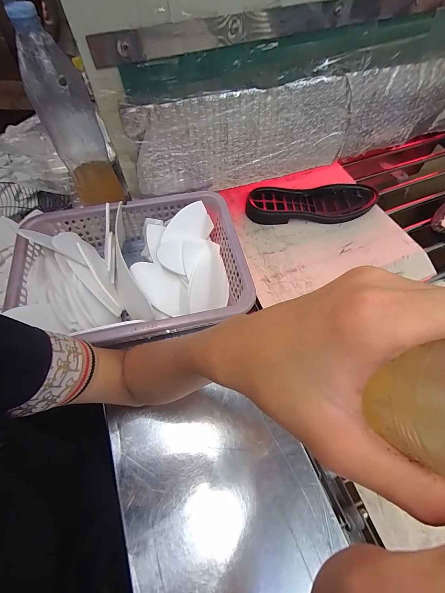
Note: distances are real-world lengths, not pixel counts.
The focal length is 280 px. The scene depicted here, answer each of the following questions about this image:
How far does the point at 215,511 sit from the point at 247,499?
0.039m

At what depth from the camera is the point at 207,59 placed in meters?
0.352

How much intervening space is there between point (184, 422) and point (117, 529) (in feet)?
0.415

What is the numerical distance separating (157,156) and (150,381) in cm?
33.8

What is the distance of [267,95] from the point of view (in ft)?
1.330

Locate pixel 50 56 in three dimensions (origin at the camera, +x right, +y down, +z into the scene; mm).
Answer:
(-216, -300, 343)

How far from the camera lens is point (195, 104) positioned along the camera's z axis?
386 mm

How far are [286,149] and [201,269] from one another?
257 mm

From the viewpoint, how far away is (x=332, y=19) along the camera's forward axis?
1.170 feet

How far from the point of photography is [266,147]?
462mm

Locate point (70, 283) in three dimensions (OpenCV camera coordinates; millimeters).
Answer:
(-219, -19, 396)

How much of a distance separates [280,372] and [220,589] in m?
0.311

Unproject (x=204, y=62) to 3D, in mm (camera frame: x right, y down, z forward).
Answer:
(-23, -300, 353)

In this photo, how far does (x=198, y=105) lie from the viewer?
0.388 meters

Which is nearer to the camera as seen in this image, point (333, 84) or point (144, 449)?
point (144, 449)

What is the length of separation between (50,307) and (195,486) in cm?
30.2

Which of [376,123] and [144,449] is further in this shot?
[376,123]

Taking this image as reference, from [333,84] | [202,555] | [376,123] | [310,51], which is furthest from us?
[376,123]

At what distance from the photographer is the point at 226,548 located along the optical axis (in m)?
0.306

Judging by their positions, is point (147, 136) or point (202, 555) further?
point (147, 136)

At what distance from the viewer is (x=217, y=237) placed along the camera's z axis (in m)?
0.499

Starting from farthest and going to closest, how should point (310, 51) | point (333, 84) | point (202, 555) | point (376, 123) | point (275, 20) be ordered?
1. point (376, 123)
2. point (333, 84)
3. point (310, 51)
4. point (275, 20)
5. point (202, 555)

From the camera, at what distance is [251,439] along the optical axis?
357 millimetres
